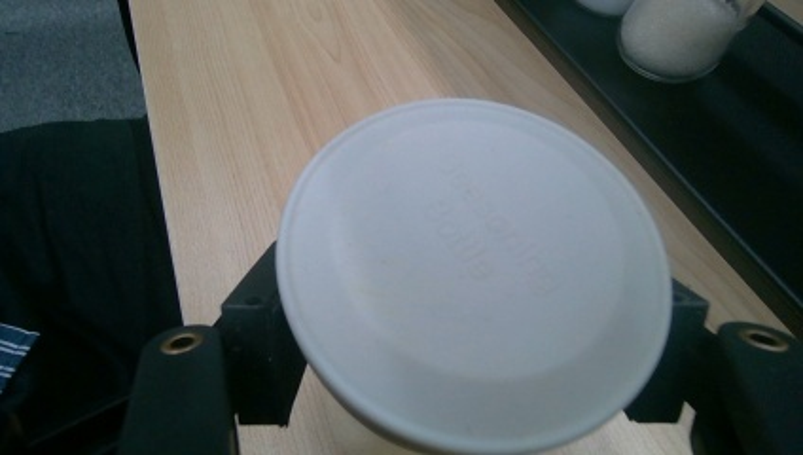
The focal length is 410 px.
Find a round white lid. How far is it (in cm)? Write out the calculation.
Pixel: (472, 272)
Edge pixels: (277, 276), (669, 276)
Size in the image = 669 - 277 = 392 px
Actual size ≈ 6.7 cm
Depth = focal length * actual size / size in the image = 410 * 6.7 / 392 = 7.0 cm
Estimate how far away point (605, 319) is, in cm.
6.7
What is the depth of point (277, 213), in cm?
23.0
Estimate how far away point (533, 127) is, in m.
0.086
